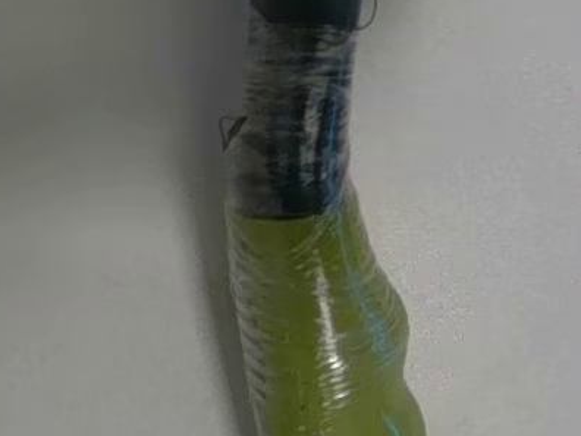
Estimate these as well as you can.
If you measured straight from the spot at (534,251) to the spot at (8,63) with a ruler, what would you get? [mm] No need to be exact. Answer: 109mm
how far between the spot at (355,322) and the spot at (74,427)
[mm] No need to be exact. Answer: 62mm
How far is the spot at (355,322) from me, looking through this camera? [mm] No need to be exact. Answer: 160mm
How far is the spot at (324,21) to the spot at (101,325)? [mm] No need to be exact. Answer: 75mm
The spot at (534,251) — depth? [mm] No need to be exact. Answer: 195mm
